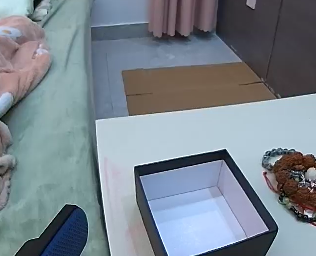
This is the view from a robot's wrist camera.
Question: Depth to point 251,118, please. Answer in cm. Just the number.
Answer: 46.9

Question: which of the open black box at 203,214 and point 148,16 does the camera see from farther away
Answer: point 148,16

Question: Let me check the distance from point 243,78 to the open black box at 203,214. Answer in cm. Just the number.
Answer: 125.9

